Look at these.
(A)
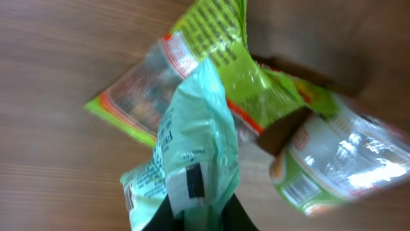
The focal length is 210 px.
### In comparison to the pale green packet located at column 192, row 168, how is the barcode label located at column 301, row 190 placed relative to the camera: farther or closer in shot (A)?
farther

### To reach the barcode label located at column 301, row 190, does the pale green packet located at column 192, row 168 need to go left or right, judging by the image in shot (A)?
right

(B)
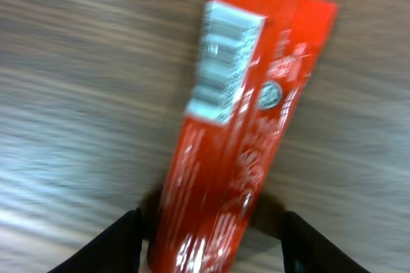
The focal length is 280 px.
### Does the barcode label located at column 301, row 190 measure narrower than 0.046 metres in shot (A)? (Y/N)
Y

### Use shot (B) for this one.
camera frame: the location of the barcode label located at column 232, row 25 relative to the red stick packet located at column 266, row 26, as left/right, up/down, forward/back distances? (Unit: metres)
left 0.009 metres, up 0.000 metres and forward 0.000 metres

